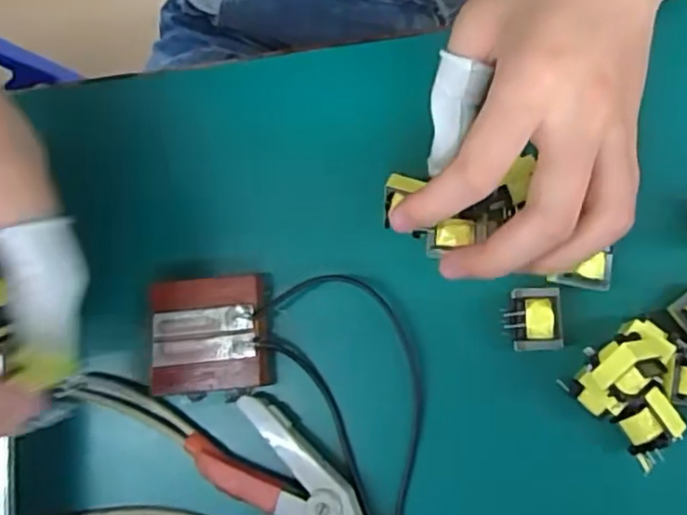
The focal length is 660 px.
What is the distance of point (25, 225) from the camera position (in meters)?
0.246

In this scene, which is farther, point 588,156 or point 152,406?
point 152,406

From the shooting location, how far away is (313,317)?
29.7 cm

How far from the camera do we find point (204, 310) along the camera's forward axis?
11.68 inches

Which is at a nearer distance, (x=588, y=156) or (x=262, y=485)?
(x=588, y=156)

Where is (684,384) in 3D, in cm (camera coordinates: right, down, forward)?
(13.3, 5.0, 24.2)

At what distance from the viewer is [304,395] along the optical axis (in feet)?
0.967

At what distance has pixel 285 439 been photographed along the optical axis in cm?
28.2

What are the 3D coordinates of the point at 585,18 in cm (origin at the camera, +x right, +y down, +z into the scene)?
(8.9, -8.9, 22.8)

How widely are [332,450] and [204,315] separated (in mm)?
80

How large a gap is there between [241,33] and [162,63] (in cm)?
6.9

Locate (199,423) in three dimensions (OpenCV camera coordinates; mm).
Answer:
(-61, 72, 304)

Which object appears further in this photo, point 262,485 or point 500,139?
point 262,485

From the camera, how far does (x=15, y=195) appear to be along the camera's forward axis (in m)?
0.247

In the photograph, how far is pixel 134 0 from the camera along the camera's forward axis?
975 millimetres

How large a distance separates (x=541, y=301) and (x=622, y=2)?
0.121 metres

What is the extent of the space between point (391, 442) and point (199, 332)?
95 mm

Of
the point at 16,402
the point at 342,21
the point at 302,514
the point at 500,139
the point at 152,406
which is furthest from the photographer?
the point at 342,21

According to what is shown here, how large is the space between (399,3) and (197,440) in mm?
270

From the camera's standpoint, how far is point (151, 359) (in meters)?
0.302

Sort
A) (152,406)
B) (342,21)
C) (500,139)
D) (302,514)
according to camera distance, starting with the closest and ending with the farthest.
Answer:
(500,139) → (302,514) → (152,406) → (342,21)

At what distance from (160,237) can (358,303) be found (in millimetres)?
98

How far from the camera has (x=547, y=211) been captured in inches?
8.82
